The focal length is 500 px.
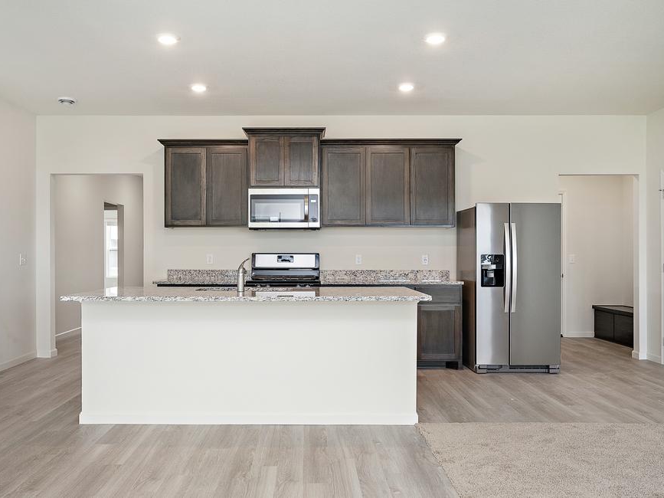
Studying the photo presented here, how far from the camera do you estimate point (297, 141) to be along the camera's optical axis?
5.04 meters

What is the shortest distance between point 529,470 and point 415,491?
67 centimetres

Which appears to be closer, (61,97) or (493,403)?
(493,403)

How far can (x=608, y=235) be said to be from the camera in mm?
6790

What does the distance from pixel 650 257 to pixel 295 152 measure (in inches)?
156

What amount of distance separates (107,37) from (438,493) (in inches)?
137

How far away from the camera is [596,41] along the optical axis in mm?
3494

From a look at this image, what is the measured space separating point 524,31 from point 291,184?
2.54 metres

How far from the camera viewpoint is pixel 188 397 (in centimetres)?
330

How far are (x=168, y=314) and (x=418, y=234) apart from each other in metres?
3.06

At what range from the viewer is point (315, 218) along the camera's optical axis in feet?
16.6

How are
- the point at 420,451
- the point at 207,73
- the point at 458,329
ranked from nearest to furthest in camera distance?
the point at 420,451, the point at 207,73, the point at 458,329

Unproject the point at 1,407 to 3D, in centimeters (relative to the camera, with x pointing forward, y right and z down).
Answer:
(362, -241, 116)

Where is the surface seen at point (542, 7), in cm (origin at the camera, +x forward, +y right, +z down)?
(301, 126, -145)

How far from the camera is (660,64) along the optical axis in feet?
13.0

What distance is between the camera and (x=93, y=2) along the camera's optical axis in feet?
9.65

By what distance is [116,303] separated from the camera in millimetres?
3263

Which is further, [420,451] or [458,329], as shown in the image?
[458,329]

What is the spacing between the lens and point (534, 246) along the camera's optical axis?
482 cm

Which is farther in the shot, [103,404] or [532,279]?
[532,279]

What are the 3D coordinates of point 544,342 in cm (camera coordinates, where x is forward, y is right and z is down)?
(480, 203, 89)

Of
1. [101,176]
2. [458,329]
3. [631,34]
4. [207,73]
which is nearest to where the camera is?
[631,34]

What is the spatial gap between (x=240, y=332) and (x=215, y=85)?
92.1 inches
